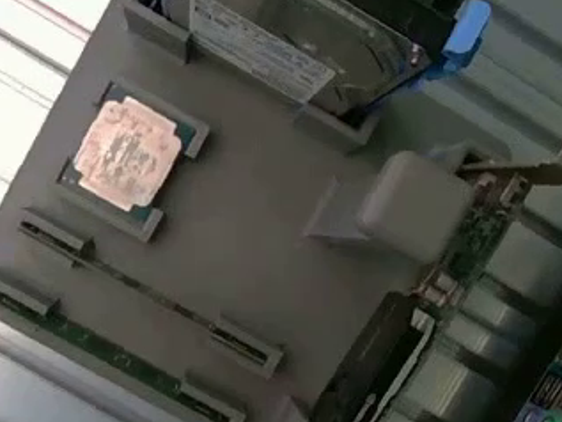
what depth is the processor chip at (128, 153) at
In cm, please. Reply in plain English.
33.7 centimetres, roughly.
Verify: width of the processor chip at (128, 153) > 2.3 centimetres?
Yes
